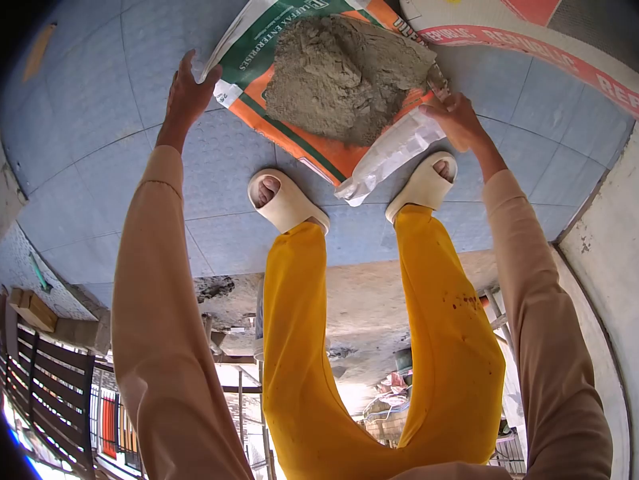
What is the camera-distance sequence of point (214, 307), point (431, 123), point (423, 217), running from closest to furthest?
point (431, 123), point (423, 217), point (214, 307)

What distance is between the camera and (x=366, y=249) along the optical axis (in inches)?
32.49

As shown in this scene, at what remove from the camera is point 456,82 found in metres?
0.38

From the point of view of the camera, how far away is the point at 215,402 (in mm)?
170

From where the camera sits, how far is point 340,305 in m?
1.36

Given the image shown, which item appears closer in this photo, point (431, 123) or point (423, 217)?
point (431, 123)

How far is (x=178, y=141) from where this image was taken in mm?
243

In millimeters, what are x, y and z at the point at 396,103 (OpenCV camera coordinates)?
(147, -278, 422)

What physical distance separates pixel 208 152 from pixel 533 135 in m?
0.88

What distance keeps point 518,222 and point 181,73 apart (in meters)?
0.50

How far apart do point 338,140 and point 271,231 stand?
363 mm

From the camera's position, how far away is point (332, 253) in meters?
0.83

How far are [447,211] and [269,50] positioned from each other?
680 millimetres

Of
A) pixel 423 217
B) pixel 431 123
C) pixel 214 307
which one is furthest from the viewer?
pixel 214 307

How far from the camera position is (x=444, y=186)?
0.55 metres

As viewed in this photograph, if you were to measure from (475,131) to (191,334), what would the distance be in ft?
1.49

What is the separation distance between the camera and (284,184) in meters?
0.55

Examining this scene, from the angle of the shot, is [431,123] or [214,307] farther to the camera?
[214,307]

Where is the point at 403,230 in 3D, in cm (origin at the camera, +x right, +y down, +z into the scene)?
(20.3, -2.3, 57.2)

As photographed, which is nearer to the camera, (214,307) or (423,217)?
(423,217)

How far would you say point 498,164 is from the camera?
291mm

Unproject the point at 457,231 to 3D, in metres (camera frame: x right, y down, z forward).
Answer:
(0.510, -0.035, 0.810)

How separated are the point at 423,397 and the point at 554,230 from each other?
1304 mm
